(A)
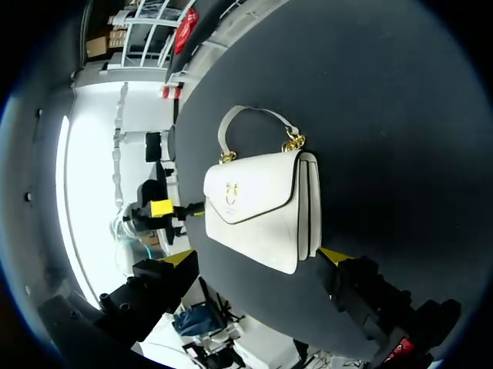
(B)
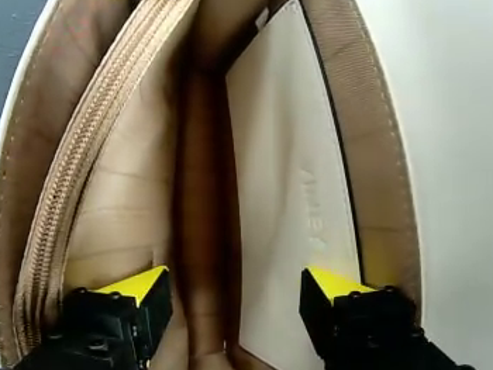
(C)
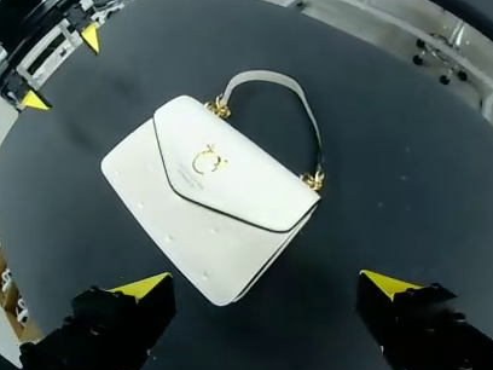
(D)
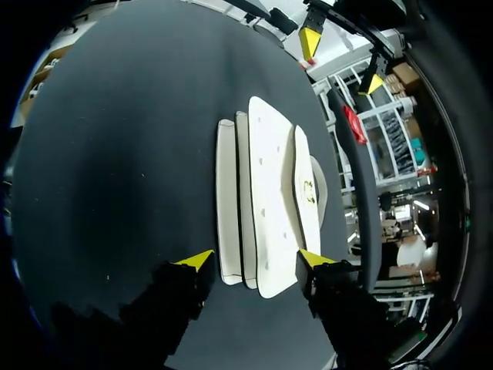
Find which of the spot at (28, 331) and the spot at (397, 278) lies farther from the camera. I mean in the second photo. The spot at (397, 278)
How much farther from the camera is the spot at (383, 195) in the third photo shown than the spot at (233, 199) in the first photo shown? 4.1 centimetres
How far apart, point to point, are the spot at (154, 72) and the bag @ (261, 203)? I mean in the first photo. 374.7 centimetres
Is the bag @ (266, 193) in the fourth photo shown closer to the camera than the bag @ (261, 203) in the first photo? Yes
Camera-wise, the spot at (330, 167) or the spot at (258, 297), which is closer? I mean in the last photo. The spot at (258, 297)
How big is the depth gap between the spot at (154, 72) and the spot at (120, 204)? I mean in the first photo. 78.0 centimetres
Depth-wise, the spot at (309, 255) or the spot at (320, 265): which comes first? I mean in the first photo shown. The spot at (320, 265)
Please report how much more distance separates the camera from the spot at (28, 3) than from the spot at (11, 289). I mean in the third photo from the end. 6.0 centimetres
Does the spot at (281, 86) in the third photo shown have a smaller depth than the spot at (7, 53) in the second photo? No
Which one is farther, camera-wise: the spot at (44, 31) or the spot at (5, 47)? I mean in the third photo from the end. The spot at (5, 47)
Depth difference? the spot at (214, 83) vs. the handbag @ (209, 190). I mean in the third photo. 12.0 centimetres
